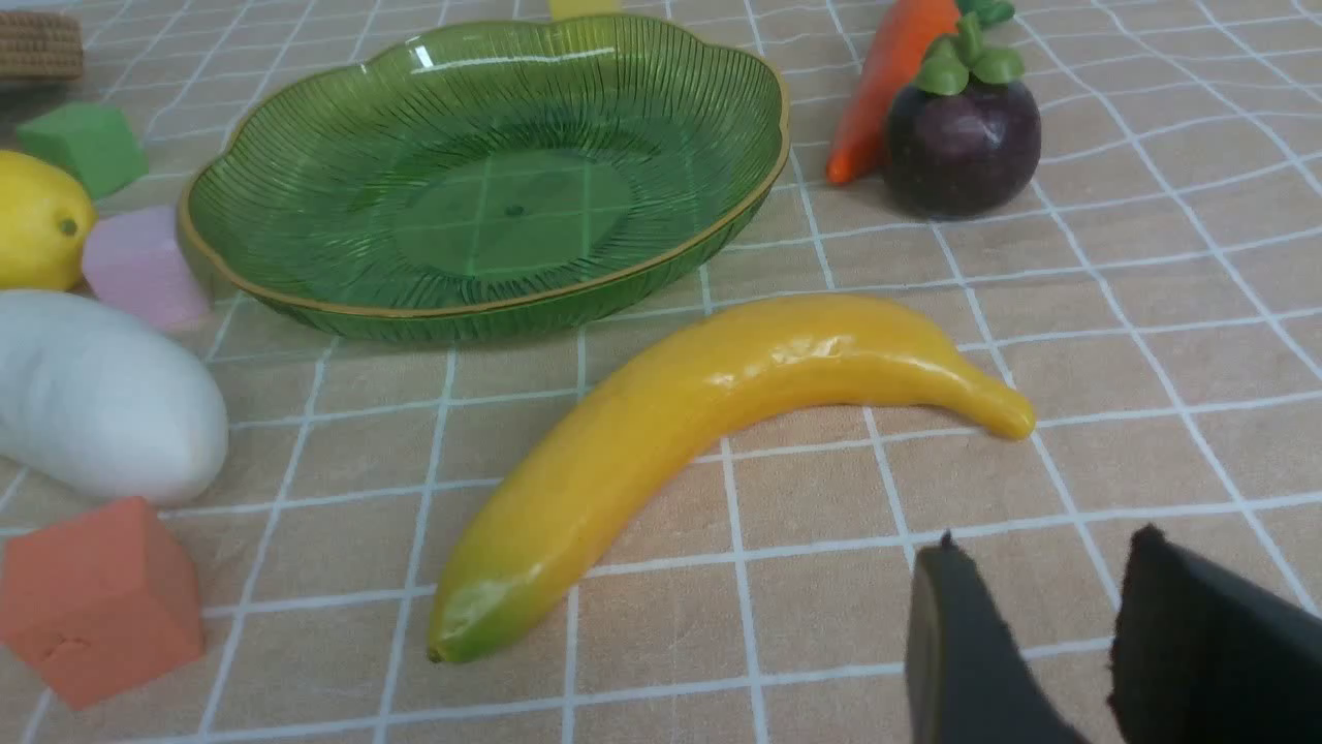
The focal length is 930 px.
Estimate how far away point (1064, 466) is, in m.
0.284
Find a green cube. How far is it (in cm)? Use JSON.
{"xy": [80, 137], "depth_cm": 44.7}
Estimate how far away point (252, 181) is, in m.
0.414
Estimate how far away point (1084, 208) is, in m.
0.380
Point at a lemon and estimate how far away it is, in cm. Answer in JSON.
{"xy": [48, 213], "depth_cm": 37.0}
